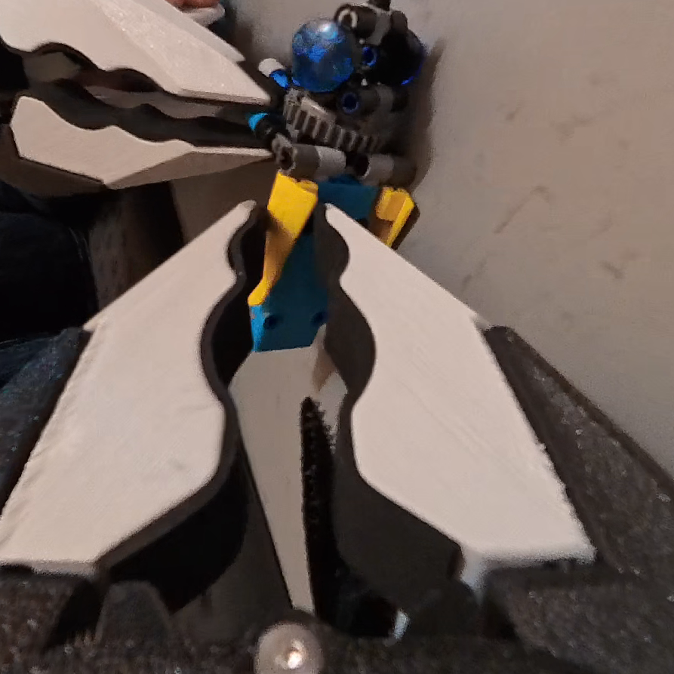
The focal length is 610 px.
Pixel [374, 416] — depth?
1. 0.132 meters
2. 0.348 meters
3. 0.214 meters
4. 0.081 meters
4
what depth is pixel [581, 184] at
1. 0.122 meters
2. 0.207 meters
1
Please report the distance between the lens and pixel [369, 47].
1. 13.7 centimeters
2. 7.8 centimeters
1
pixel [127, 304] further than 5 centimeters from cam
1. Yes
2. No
1
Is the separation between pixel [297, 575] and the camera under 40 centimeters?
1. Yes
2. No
1
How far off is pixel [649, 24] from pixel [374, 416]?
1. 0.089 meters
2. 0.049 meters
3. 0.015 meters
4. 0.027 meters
1
